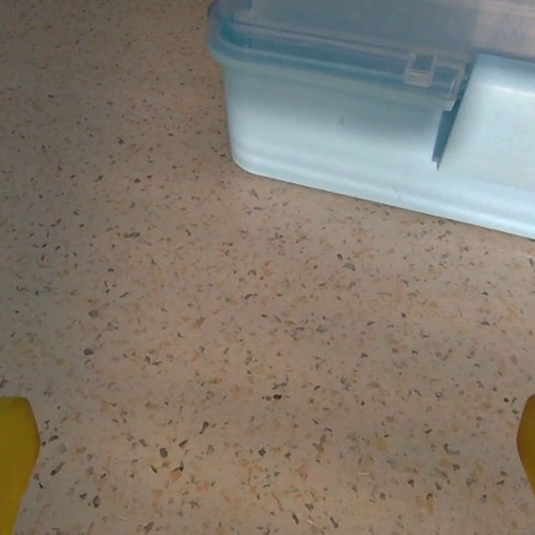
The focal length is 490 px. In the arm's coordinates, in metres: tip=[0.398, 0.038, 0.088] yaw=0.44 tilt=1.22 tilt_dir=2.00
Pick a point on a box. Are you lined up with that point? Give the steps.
Box: pixel (468, 80)
Spot straight below the gripper: (268, 525)
Offset right in the picture ≈ 0.071 m
Offset up in the picture ≈ 0.125 m
Picture right, in the arm's axes = (cos(yaw), sin(yaw)) = (cos(0.44), sin(0.44)) = (0.905, 0.426)
Picture up, in the arm's axes = (-sin(yaw), cos(yaw)) = (-0.426, 0.905)
Move = offset right × picture right + offset up × picture up = 0.071 × (0.905, 0.426) + 0.125 × (-0.426, 0.905) = (0.011, 0.143) m
Goal = tip + move = (0.398, 0.038) + (0.011, 0.143) = (0.409, 0.181) m
Length of the move = √(0.011² + 0.143²) = 0.143 m
Lined up (within 0.02 m)? 0.143 ≥ 0.02, so no
